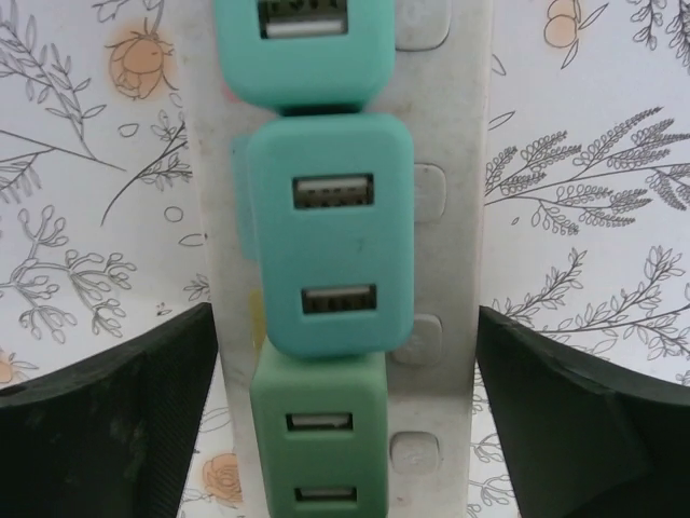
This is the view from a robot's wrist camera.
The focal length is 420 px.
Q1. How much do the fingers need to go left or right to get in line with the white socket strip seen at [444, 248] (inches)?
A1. 1.0 to the right

